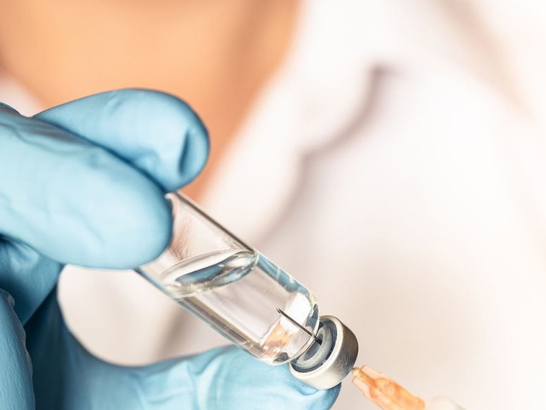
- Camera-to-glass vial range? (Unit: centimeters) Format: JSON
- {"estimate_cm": 32.9}
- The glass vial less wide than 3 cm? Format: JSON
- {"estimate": true}
